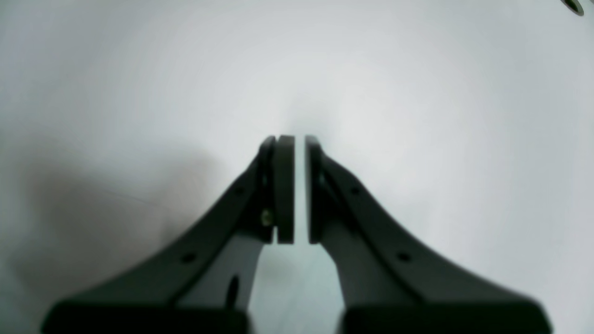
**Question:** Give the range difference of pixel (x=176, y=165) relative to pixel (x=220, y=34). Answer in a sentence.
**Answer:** Depth difference is -49 mm.

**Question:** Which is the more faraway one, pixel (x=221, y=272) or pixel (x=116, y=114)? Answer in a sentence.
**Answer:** It's pixel (x=116, y=114).

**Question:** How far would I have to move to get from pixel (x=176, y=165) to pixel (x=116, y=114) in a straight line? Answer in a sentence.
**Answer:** It's about 74 mm.

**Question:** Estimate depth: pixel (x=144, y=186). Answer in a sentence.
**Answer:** It's roughly 205 mm from the lens.

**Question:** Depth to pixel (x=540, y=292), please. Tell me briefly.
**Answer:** 210 mm.

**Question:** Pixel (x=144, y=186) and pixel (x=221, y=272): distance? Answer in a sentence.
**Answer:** My estimate is 178 mm.

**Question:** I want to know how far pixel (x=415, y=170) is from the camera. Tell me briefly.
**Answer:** 235 mm.

